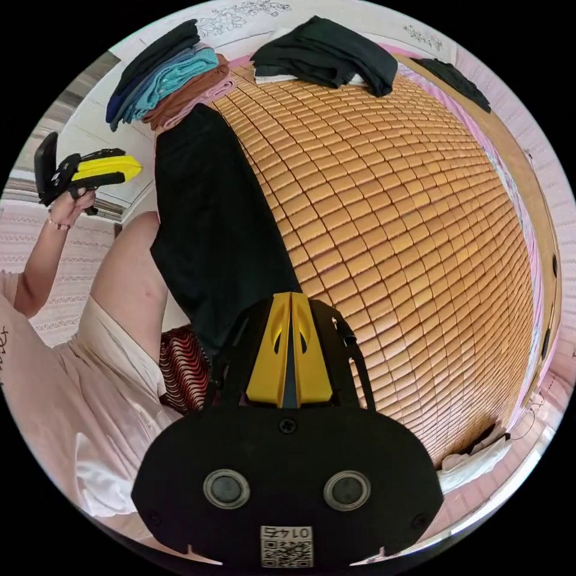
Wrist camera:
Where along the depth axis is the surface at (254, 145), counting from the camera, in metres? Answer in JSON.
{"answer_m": 0.250}

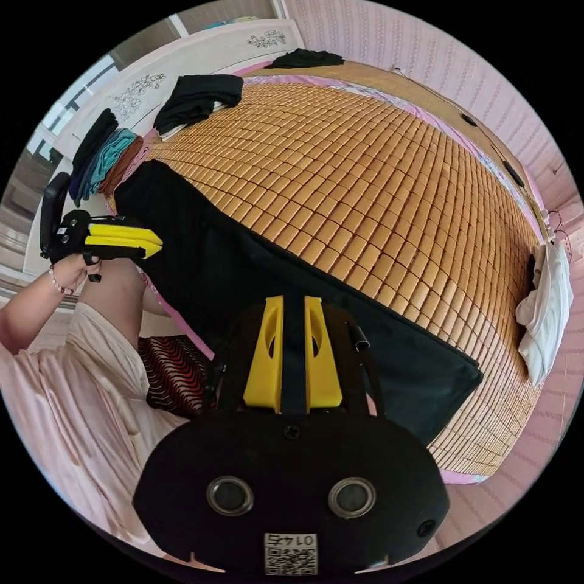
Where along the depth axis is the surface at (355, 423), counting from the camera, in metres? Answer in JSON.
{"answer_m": 0.045}

